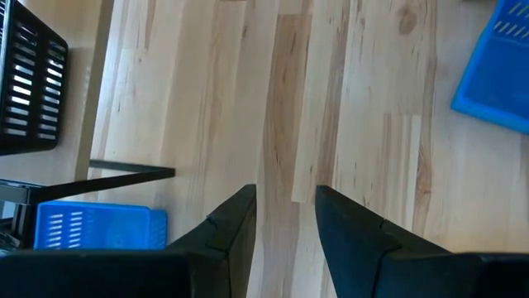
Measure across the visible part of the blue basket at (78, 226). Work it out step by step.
True size ≈ 17.7 cm
Opposite edges: (36, 225), (166, 226)
Size in pixels = √((166 − 36)² + (226 − 225)²) = 130 px
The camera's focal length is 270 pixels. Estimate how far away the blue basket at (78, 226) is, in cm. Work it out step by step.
Depth = focal length × true size / size in pixels = 270 × 17.7 / 130 = 36.8 cm
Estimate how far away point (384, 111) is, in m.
0.309
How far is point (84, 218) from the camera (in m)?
0.364
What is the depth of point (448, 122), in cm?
29.4
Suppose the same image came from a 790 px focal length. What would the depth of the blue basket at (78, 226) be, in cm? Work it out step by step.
Depth = focal length × true size / size in pixels = 790 × 17.7 / 130 = 107.6 cm
